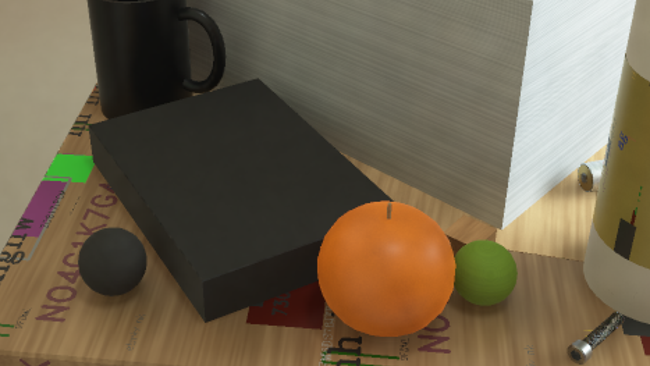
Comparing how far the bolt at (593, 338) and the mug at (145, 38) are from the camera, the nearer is the bolt.
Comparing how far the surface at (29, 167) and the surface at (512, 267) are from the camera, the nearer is the surface at (512, 267).
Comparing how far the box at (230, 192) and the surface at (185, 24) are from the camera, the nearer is the box at (230, 192).
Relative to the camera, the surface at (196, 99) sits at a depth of 29.6in.
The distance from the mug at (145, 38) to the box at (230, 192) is 6.4in.
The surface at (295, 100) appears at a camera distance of 30.2in.
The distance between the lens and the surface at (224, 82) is 32.2in.
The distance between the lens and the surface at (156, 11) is 28.8in.
